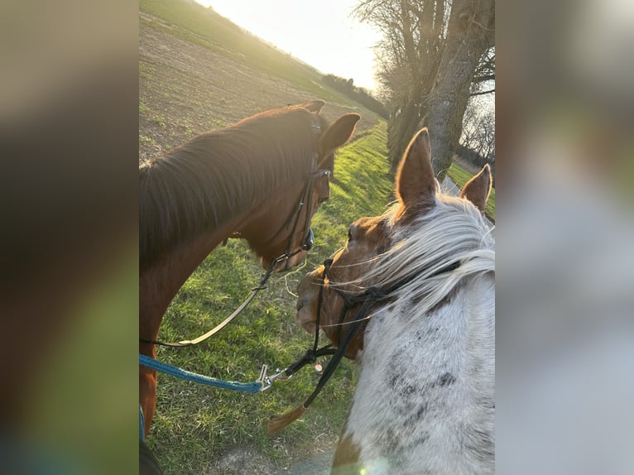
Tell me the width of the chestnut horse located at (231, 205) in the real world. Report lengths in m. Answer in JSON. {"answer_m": 0.55}
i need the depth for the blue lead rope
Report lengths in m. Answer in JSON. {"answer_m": 1.30}
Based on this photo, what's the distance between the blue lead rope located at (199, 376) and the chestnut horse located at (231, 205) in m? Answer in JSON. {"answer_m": 0.54}
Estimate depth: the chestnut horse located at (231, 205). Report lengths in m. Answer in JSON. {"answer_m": 1.43}
